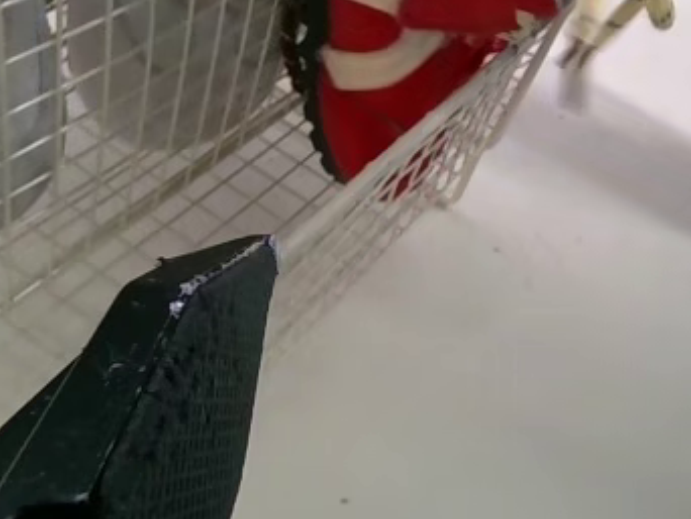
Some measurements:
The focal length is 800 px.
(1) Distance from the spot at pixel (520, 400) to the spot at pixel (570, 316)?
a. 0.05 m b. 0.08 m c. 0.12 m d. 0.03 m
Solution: a.
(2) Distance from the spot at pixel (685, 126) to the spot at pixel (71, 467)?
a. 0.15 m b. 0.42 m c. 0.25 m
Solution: b.
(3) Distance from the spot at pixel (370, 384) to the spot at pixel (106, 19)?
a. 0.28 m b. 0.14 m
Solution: b.
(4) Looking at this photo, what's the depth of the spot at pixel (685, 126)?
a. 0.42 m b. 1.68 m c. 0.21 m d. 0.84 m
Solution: a.
